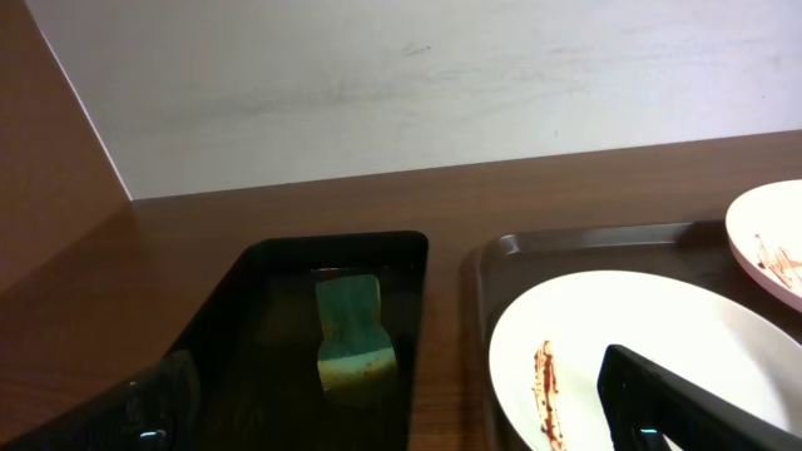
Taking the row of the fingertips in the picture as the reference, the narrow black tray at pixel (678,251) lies above it.
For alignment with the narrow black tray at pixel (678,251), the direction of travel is right.
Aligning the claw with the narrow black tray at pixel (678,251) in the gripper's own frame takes 25.2 centimetres right and 11.1 centimetres down.
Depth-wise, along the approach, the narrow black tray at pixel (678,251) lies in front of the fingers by 25.2 centimetres.
